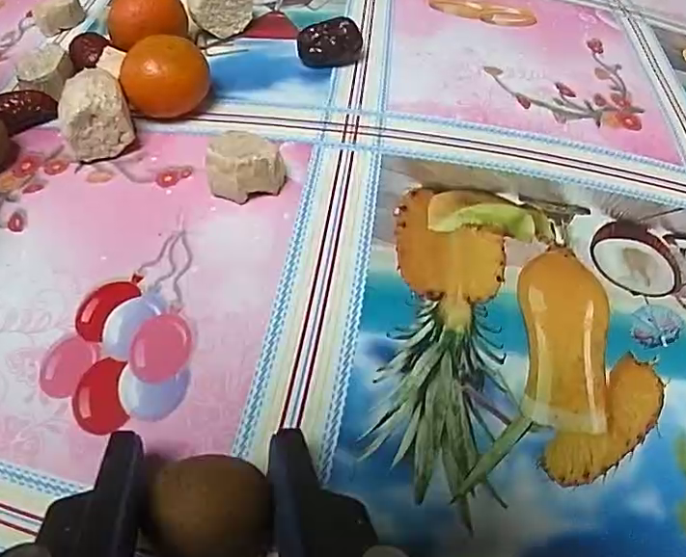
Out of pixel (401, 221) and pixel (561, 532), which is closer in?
pixel (561, 532)

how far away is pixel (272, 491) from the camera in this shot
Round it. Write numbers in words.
four inches

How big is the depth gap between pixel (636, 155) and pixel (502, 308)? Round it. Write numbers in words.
two inches

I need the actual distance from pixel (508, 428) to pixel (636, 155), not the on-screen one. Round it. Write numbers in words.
five inches

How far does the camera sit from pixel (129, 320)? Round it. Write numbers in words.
six inches

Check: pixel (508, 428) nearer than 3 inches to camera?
no

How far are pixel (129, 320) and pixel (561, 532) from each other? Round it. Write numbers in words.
five inches

